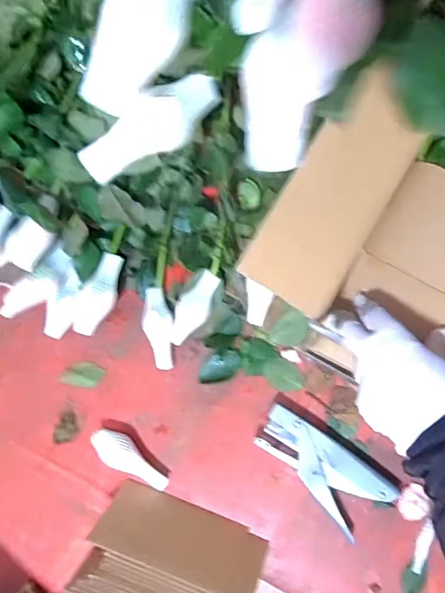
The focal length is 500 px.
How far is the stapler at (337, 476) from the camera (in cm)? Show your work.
Opposite edges: (277, 401), (377, 504)
True span ~ 14.8 cm
Apparent span = sqrt((377 - 277)**2 + (504 - 401)**2) = 144 px
Depth = focal length * true span / apparent span = 500 * 14.8 / 144 = 51.4 cm
